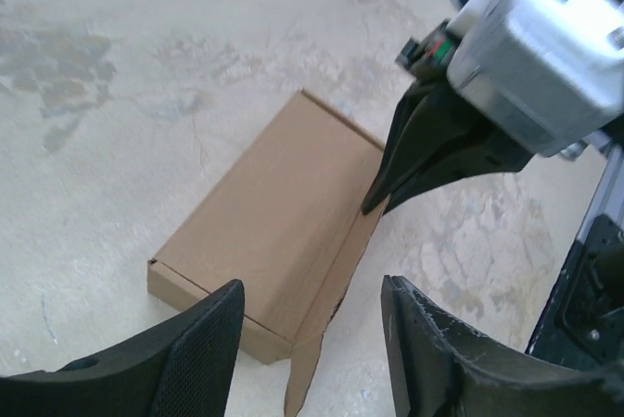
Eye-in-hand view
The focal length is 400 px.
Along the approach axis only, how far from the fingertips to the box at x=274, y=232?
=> About 7.8 cm, forward only.
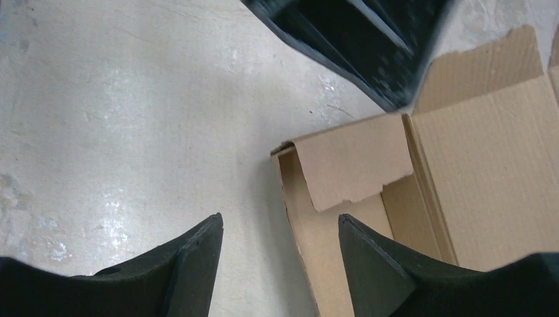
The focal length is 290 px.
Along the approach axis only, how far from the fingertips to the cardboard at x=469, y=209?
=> About 3.3 cm, forward only.
